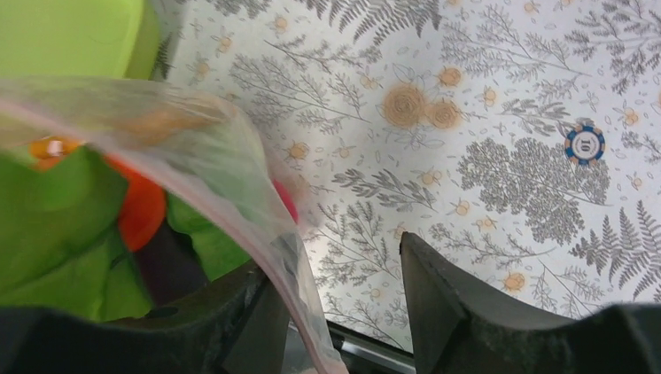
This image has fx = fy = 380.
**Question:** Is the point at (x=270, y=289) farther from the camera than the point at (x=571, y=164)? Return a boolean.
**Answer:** false

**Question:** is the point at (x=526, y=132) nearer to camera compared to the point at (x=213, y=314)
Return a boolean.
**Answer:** false

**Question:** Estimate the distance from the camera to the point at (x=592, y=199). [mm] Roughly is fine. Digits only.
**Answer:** 377

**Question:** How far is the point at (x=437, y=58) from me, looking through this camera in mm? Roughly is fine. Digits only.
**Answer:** 389

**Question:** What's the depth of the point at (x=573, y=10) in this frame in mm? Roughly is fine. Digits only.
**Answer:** 377

